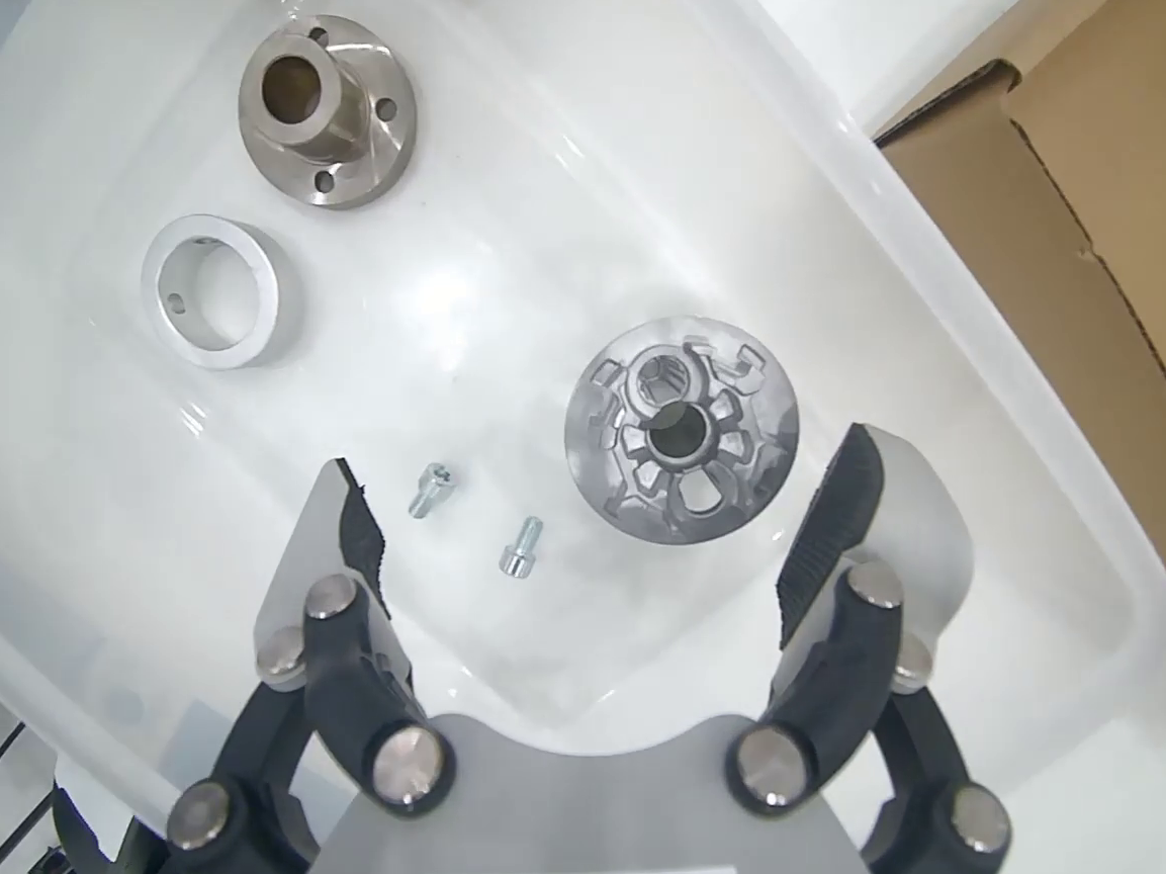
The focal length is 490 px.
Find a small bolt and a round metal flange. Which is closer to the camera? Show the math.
Small bolt: at (518, 556), depth ≈ 19.7 cm
Round metal flange: at (325, 97), depth ≈ 13.6 cm
Compare the depths: 13.6 < 19.7
Closer: round metal flange
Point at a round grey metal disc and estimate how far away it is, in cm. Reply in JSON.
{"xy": [702, 386], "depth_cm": 12.3}
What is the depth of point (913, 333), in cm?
18.3
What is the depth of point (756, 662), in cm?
21.4
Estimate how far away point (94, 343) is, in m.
0.181
